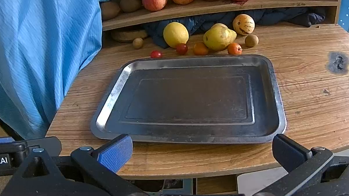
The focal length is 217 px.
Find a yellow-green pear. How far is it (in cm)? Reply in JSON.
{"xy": [219, 38], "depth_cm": 41.7}
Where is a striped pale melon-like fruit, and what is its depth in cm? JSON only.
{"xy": [243, 24], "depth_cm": 47.2}
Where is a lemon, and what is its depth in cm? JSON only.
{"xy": [175, 34], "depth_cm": 45.5}
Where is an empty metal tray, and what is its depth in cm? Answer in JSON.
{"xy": [279, 103], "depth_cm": 30.8}
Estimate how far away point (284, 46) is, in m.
0.447
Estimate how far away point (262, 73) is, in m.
0.384
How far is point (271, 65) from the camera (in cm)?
37.9
